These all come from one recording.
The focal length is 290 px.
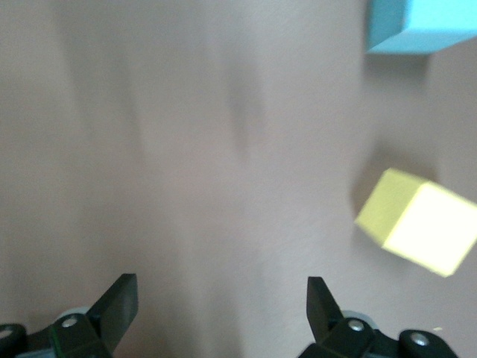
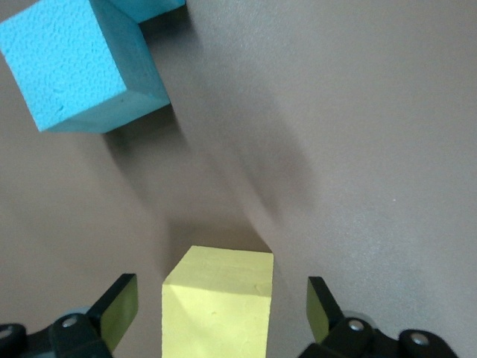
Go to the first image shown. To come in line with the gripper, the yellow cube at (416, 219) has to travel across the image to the left.
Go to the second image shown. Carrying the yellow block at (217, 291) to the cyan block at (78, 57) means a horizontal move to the left in the frame.
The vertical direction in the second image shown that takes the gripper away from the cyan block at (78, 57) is down.
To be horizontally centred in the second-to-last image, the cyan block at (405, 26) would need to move left.
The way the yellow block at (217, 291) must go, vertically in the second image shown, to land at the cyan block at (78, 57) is up.
